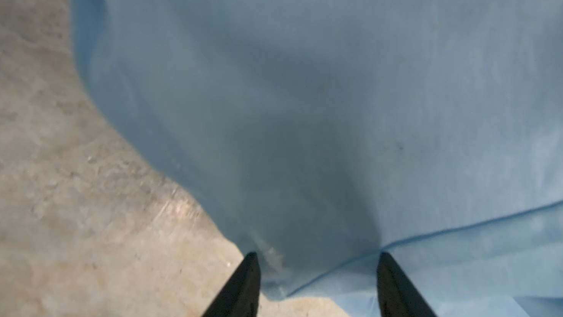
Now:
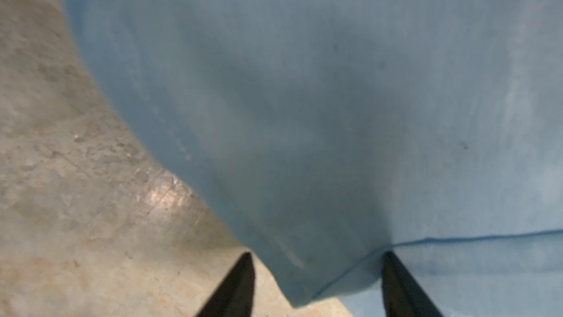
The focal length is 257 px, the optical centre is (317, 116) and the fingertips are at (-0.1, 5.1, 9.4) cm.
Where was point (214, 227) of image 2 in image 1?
[209, 229]
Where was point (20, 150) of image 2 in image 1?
[44, 172]
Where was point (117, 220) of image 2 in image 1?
[126, 227]
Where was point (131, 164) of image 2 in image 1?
[135, 178]
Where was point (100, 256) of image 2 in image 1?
[114, 259]
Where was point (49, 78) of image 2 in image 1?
[65, 112]
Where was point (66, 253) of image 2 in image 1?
[86, 257]
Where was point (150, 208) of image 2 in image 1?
[153, 215]
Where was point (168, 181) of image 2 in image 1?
[167, 192]
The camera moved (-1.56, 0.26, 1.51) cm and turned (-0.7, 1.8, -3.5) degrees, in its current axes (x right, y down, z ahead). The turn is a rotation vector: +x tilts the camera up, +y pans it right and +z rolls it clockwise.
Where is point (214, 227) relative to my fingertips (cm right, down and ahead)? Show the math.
In image 1: (209, 229)
Lens distortion: small
Corrected for the turn = (209, 229) rotated by (0.7, -1.8, 3.5) degrees = (193, 220)
Disparity in x = 193 - 214 = -21 px
Pixels from centre = 193 - 317 = -124 px
Depth = (focal length * move right - pixels from centre * move ahead) / disparity = (257 * (-1.56) - (-124) * 1.51) / (-21) = (-400.92 - (-187.24)) / (-21) = -213.68 / (-21) = 10.2 cm
Right of the camera: about -4.1 cm
Down from the camera: about 4.1 cm
From the fingertips = (right, down, depth) - fingertips = (-4.1, 4.1, 10.2) - (-0.1, 5.1, 9.4) = (-4.0, -1.0, 0.8) cm
If I closed now, would that point be between the fingertips? maybe
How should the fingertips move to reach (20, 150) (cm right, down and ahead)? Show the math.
In image 1: (44, 172)
Lens distortion: small
Corrected for the turn = (44, 172) rotated by (0.7, -1.8, 3.5) degrees = (24, 153)
Disparity in x = 24 - 20 = 4 px, too small to triangulate
Estimated depth: about 8.8 cm
Right of the camera = (x - centre x) * depth / focal length = (20 - 317) * 8.8 / 257 = -10.2 cm
Down from the camera = (y - centre y) * depth / focal length = (150 - 116) * 8.8 / 257 = 1.2 cm
From the fingertips = (right, down, depth) - fingertips = (-10.2, 1.2, 8.8) - (-0.1, 5.1, 9.4) = (-10.1, -3.9, -0.6) cm
If I closed now, would that point be between the fingertips? no
